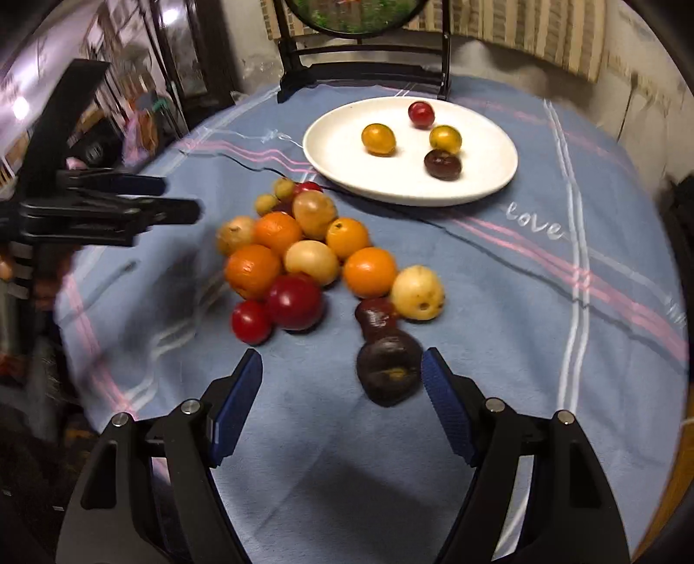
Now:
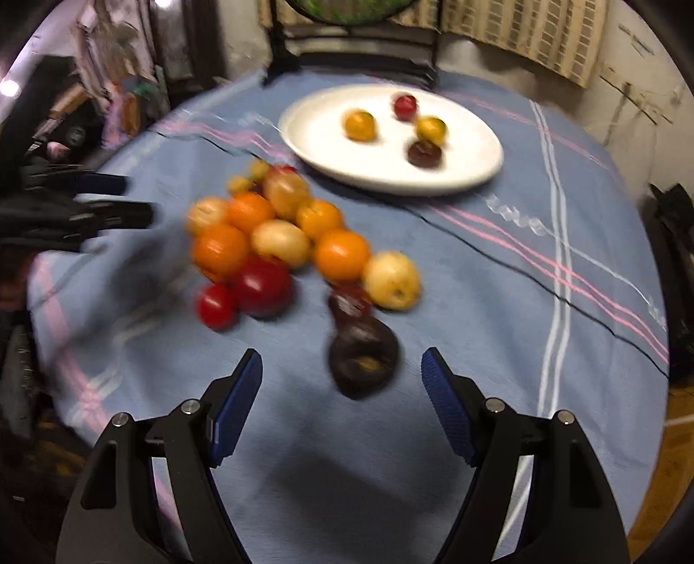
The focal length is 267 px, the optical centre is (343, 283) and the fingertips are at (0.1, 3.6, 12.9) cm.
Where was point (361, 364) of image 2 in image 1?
[388, 373]
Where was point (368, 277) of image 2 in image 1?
[394, 291]
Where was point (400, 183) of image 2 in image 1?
[421, 195]
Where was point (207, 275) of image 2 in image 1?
[238, 291]
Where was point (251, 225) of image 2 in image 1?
[279, 243]
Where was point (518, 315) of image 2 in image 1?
[539, 321]
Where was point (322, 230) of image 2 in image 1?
[349, 247]
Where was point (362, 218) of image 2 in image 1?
[386, 233]
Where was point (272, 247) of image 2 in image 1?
[301, 264]
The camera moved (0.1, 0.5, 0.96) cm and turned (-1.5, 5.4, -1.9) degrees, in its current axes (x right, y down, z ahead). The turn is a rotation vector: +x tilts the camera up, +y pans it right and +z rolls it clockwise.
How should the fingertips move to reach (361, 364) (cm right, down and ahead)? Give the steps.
Same point in image 1: (388, 373)
Lens distortion: small
Corrected for the turn = (388, 373) rotated by (1.5, -5.4, 1.9) degrees = (359, 365)
Parallax in x = 359 - 361 = -2 px, too small to triangulate
Depth by eye: about 14.3 cm
Right of the camera: about 1.0 cm
Down from the camera: about 4.5 cm
From the fingertips = (right, down, depth) - fingertips = (1.0, 4.5, 14.3) - (0.1, 3.6, 12.9) = (0.9, 0.9, 1.4) cm
Between the fingers? maybe
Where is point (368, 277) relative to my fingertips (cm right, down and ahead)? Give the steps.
Same point in image 1: (394, 291)
Lens distortion: small
Corrected for the turn = (394, 291) rotated by (1.5, -5.4, 1.9) degrees = (368, 285)
Parallax in y = 285 - 277 = 8 px, too small to triangulate
Depth by eye: about 17.1 cm
Right of the camera = (x - centre x) * depth / focal length = (368 - 343) * 17.1 / 267 = 1.6 cm
Down from the camera = (y - centre y) * depth / focal length = (277 - 283) * 17.1 / 267 = -0.4 cm
From the fingertips = (right, down, depth) - fingertips = (1.6, -0.4, 17.1) - (0.1, 3.6, 12.9) = (1.5, -4.0, 4.2) cm
Between the fingers? no
